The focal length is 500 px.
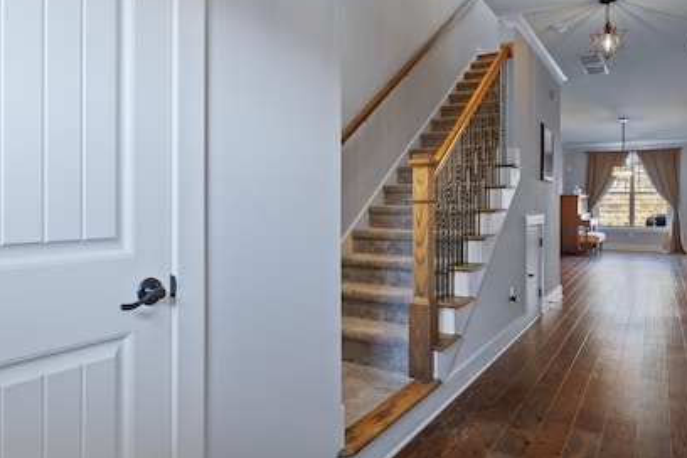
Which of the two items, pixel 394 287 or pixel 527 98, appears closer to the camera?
pixel 394 287

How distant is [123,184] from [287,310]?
2.32 ft

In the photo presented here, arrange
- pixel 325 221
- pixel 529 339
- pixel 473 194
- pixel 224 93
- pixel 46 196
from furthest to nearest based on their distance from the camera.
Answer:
pixel 529 339 > pixel 473 194 > pixel 325 221 > pixel 224 93 > pixel 46 196

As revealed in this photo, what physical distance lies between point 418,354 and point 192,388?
1636 millimetres

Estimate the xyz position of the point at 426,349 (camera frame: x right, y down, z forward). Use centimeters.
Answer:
(45, 64, 270)

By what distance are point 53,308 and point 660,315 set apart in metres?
5.42

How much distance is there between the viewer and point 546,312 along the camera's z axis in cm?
498

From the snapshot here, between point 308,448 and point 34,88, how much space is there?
1.40m

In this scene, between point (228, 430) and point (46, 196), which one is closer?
point (46, 196)

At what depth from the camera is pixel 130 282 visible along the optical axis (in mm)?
1172

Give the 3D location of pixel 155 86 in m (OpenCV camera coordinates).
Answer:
(-0.45, -0.35, 1.19)

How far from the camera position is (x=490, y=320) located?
11.5 ft

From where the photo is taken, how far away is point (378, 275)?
3.34 meters

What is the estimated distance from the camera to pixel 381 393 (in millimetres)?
2601

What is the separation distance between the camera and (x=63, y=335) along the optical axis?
1047 millimetres

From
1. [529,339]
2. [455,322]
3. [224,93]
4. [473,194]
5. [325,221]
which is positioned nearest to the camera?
[224,93]

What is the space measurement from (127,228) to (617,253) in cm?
1211

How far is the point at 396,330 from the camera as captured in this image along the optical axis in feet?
9.50

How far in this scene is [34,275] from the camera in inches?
39.4

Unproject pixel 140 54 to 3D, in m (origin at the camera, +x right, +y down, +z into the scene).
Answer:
(-0.48, -0.41, 1.15)

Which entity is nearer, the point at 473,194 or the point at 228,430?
the point at 228,430

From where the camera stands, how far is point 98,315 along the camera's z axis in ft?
3.64

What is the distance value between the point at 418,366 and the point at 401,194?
5.94ft
